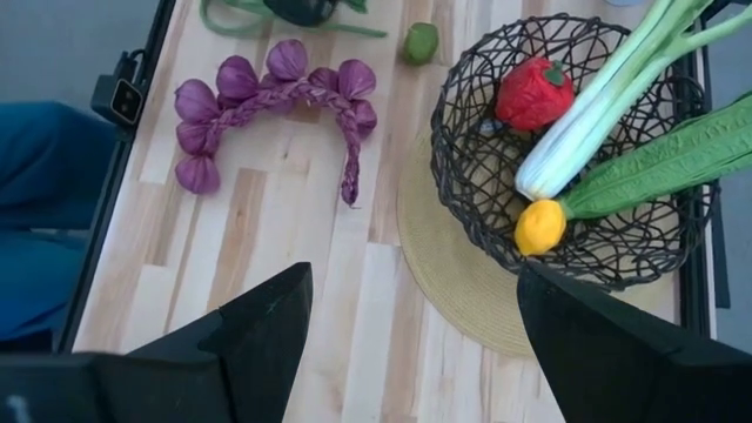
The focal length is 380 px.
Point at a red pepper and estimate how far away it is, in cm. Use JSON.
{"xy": [536, 89], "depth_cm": 42.7}
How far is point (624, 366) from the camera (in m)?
0.066
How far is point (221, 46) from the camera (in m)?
0.529
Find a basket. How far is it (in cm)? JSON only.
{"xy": [617, 250], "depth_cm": 44.7}
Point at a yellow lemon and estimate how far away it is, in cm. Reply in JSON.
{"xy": [542, 223], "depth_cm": 42.4}
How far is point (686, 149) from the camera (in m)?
0.380
